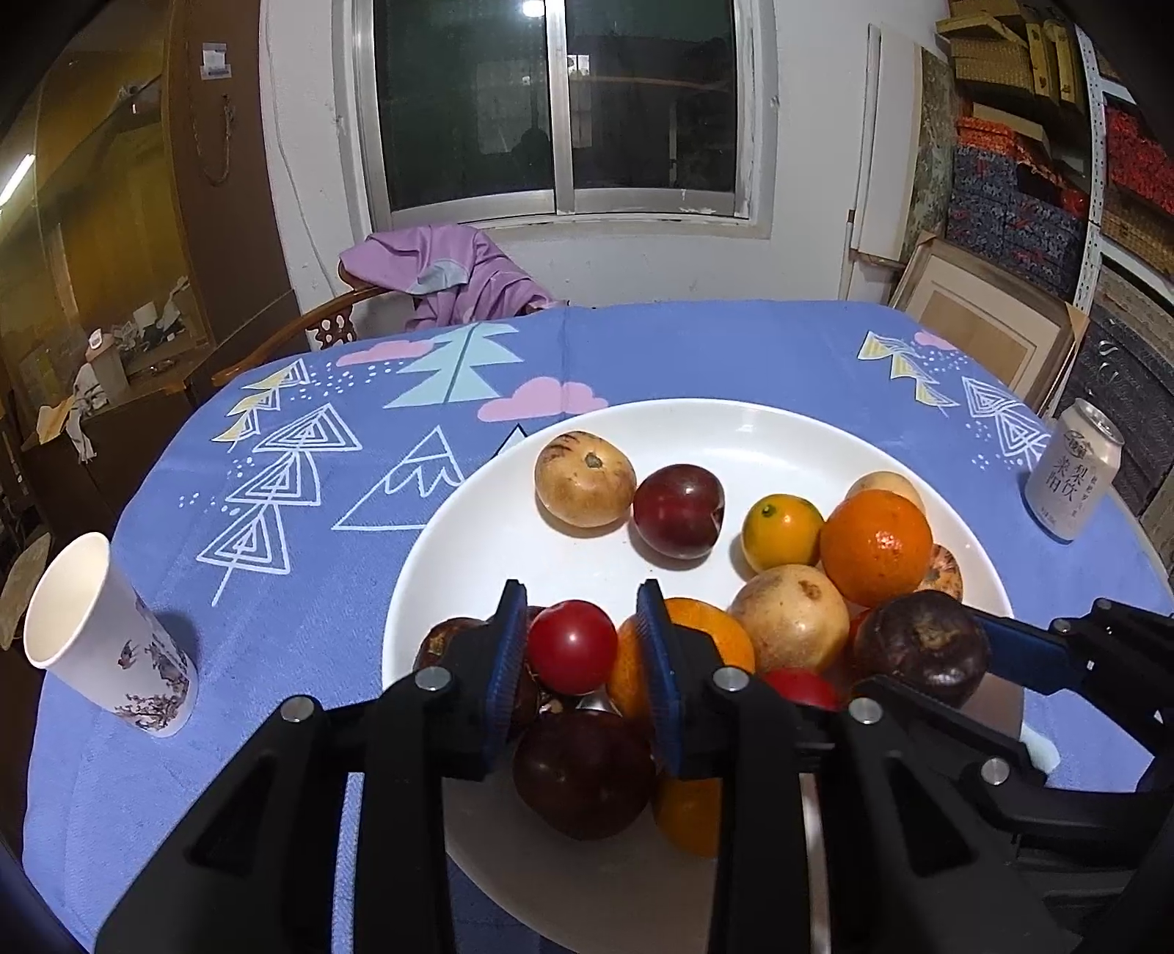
Input: What is the true 3D distance from the dark plum seen at (679, 511) to the small yellow citrus seen at (782, 533) (inches)?
Output: 1.7 in
Input: What is the true 3D distance from the large white plate seen at (734, 441) to the small red fruit seen at (573, 646) (inches)?
Output: 6.3 in
Input: Depth reading at the small red fruit seen at (573, 646) (inches)?
Output: 4.6 in
Input: What's the actual width across the dark plum seen at (679, 511) (inches)?
Output: 1.5 in
